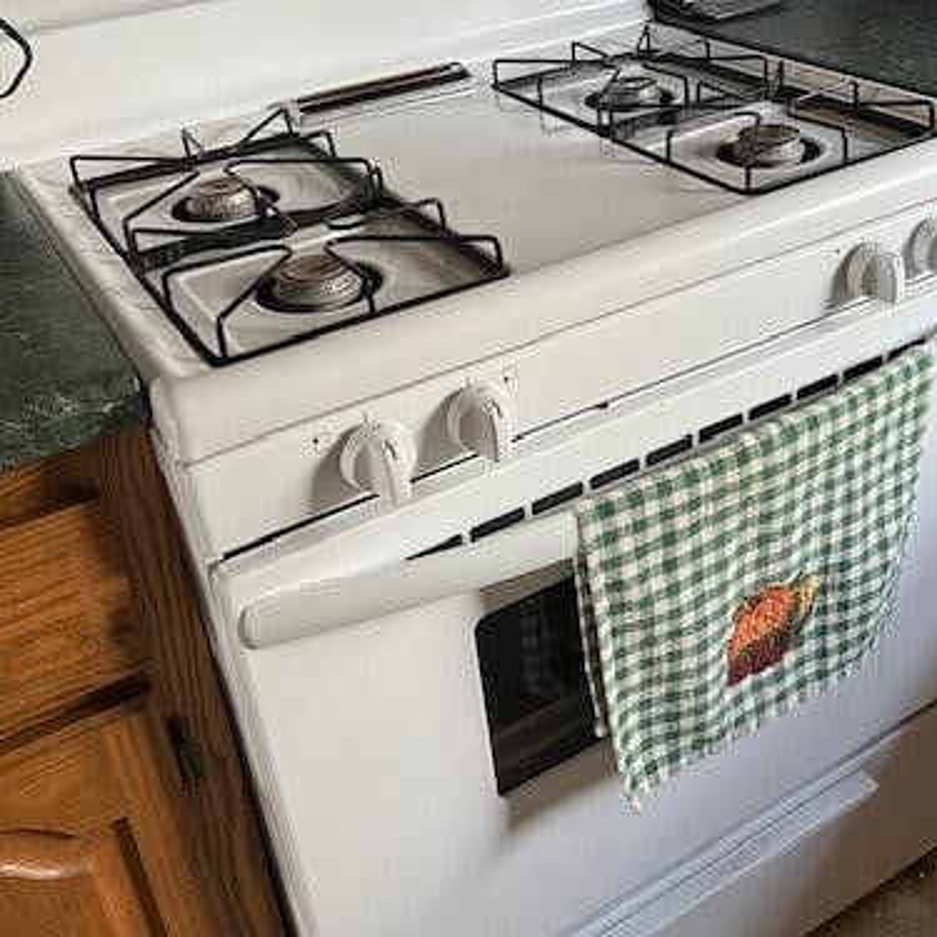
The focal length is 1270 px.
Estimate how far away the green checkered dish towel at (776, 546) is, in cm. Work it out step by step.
Endpoints: (927, 348), (633, 804)
Real size: about 41.3 cm
Apparent size = sqrt((927 - 633)^2 + (804 - 348)^2) = 543 px
Depth = focal length * real size / apparent size = 1270 * 41.3 / 543 = 96.6 cm
